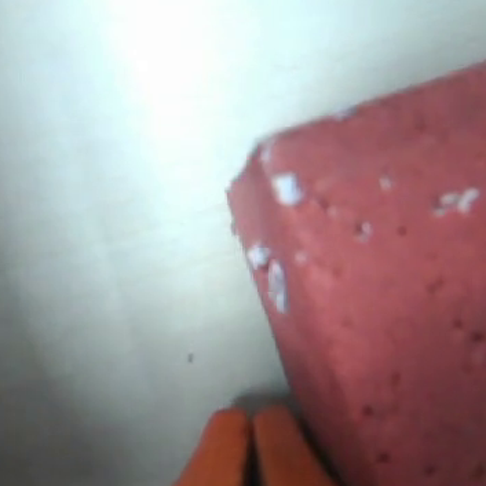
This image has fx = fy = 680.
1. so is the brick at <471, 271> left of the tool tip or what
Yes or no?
No
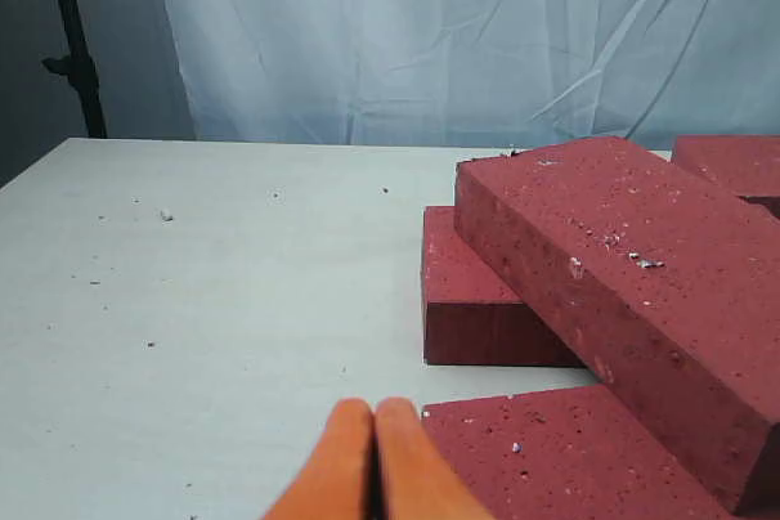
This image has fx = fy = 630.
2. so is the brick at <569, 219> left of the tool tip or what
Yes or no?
No
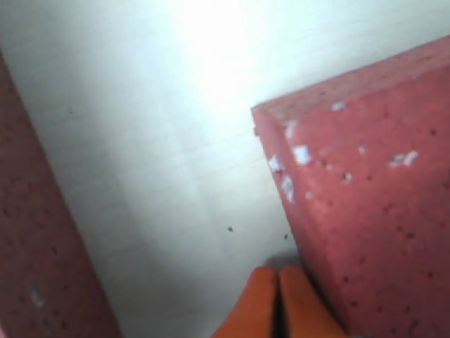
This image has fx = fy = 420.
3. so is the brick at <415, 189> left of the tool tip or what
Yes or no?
No
